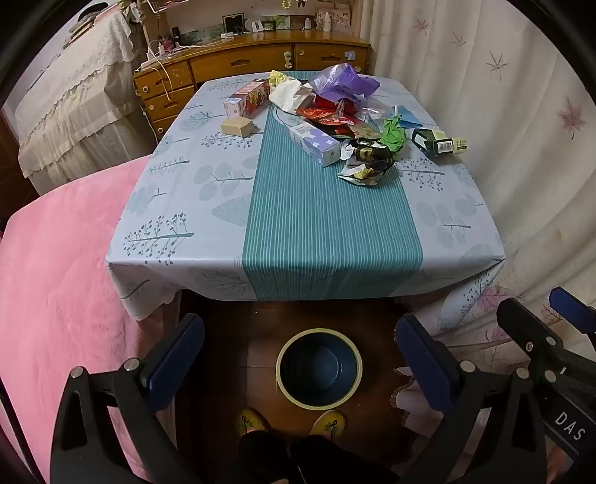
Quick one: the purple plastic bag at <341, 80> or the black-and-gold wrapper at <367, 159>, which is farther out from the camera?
the purple plastic bag
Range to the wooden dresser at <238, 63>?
29.6 in
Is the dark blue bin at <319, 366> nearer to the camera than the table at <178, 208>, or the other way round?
the table
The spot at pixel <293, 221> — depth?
11.6 in
